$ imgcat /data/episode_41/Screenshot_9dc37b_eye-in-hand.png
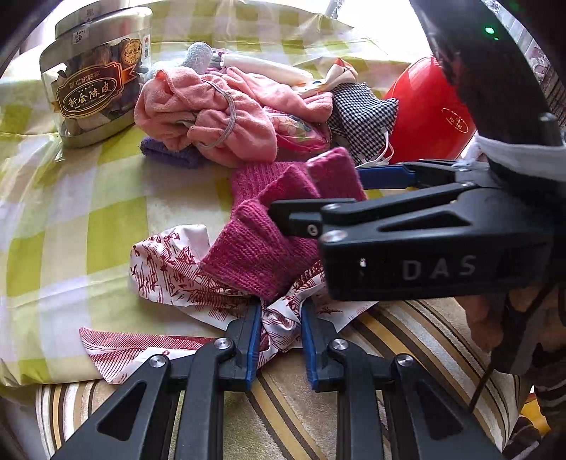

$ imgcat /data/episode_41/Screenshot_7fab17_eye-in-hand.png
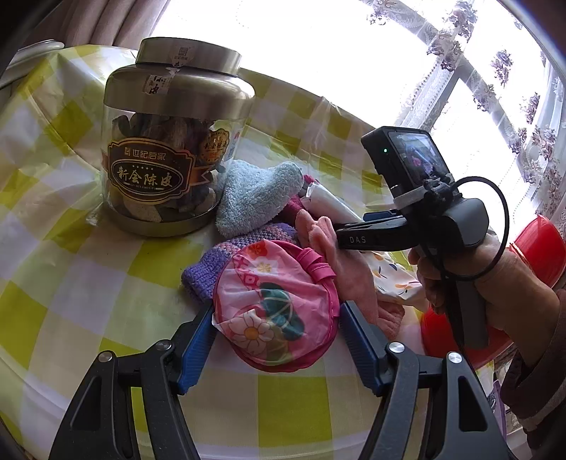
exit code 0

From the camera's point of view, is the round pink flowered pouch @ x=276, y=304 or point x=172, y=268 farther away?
point x=172, y=268
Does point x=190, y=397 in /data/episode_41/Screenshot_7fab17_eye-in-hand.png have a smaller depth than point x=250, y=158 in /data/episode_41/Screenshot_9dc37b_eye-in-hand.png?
yes
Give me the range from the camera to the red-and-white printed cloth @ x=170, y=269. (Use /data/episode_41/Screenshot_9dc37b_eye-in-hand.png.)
10.0 cm
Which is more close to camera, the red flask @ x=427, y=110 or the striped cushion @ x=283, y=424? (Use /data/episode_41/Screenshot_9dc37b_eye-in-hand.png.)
the striped cushion
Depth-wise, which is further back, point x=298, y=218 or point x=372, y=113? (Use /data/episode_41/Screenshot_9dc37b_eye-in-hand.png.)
point x=372, y=113
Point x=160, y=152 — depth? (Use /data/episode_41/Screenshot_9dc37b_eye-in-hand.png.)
15.8 cm
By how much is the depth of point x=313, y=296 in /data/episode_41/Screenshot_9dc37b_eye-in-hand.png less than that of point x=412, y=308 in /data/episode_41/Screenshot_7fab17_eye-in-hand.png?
14.3 cm
